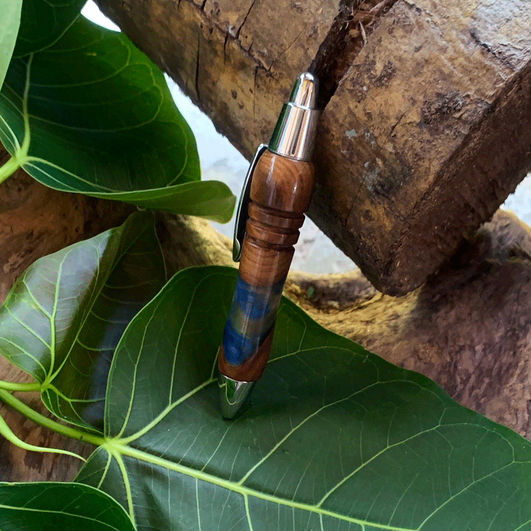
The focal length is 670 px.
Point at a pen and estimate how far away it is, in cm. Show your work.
Location: (267, 242)
Edges: (227, 417), (305, 72)
Apparent size = √((305 - 227)² + (417 - 72)²) = 354 px
Actual size ≈ 12.4 cm
Depth = focal length × actual size / apparent size = 670 × 12.4 / 354 = 23.5 cm
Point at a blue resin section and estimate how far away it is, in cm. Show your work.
Location: (249, 320)
Edges: (231, 364), (283, 279)
Apparent size = √((283 - 231)² + (364 - 279)²) = 100 px
Actual size ≈ 3.6 cm
Depth = focal length × actual size / apparent size = 670 × 3.6 / 100 = 24.1 cm
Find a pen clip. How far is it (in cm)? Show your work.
Location: (244, 205)
Edges: (233, 259), (261, 144)
Apparent size = √((261 - 233)² + (259 - 144)²) = 118 px
Actual size ≈ 4.4 cm
Depth = focal length × actual size / apparent size = 670 × 4.4 / 118 = 25.0 cm
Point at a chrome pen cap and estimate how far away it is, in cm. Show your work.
Location: (297, 121)
Edges: (289, 157), (309, 73)
Apparent size = √((309 - 289)² + (157 - 73)²) = 86 px
Actual size ≈ 2.9 cm
Depth = focal length × actual size / apparent size = 670 × 2.9 / 86 = 22.6 cm
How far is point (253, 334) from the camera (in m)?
0.243
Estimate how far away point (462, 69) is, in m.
0.219
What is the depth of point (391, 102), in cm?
23.0
